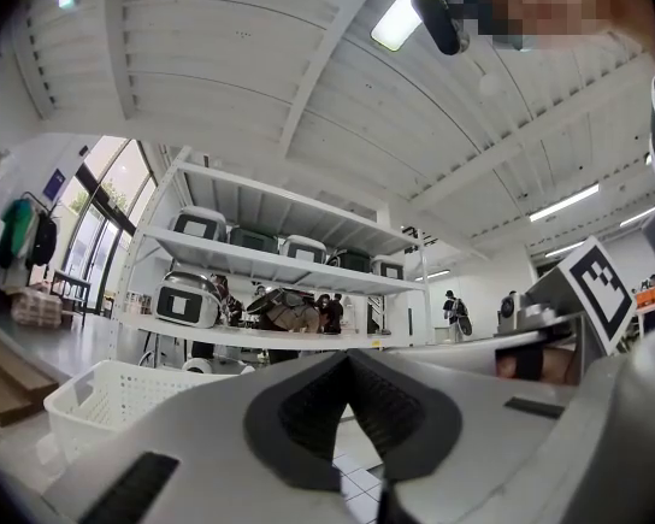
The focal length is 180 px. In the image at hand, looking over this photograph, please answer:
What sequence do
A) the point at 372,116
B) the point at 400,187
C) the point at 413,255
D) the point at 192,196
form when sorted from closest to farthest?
the point at 192,196, the point at 372,116, the point at 400,187, the point at 413,255

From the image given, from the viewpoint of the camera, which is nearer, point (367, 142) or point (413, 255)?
point (367, 142)

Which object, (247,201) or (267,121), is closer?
(247,201)

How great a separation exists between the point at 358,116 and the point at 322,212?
1.070 m

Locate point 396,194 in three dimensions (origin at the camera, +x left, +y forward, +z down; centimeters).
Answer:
(-99.6, 243.9, -98.3)

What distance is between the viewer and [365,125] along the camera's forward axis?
1.500 m

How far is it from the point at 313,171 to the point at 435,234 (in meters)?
2.307

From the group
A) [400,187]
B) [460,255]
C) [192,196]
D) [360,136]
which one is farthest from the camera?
[460,255]

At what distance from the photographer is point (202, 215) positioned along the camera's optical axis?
0.890m

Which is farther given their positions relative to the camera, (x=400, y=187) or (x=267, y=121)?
(x=400, y=187)

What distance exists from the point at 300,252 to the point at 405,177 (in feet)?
5.931

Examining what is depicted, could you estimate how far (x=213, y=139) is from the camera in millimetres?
1480

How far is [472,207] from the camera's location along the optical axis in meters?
2.432

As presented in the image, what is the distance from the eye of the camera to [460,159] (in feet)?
5.426

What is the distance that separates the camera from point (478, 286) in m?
4.023

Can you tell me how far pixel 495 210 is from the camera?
2.366 m

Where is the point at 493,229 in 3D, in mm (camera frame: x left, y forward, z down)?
(-3392, 2902, -688)

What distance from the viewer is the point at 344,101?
1287 mm

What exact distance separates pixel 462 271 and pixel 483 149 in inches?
160.02

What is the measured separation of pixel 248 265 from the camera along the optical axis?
3.572 feet

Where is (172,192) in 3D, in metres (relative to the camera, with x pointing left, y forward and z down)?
(4.479, 4.187, -2.029)

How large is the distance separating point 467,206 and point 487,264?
2688mm

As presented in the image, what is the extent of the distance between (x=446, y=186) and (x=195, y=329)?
9.131ft
